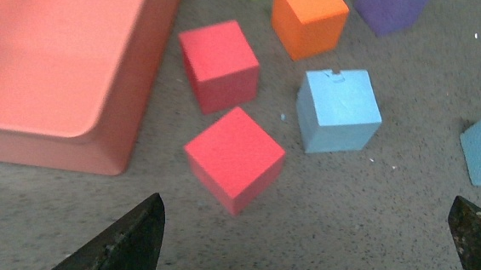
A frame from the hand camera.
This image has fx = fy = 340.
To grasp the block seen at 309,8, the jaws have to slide right.
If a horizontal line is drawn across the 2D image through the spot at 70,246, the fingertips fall above it.
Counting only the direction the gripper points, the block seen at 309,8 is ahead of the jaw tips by 30.1 centimetres.
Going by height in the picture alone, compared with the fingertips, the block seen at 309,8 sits higher.
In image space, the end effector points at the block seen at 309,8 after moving up.
